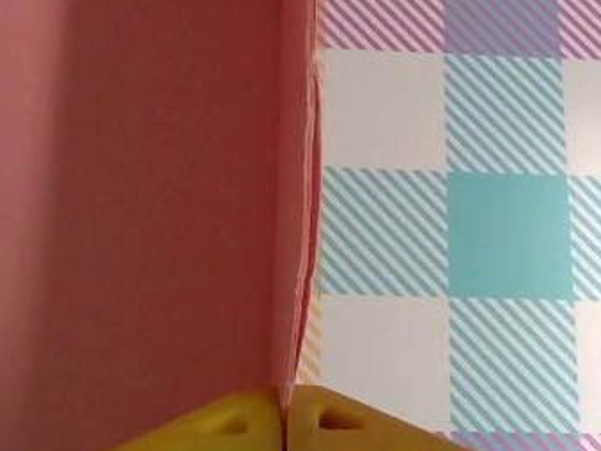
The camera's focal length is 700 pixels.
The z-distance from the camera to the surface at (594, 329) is 0.49 m.
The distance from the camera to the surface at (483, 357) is 0.48 m.
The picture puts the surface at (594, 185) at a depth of 0.50 m.
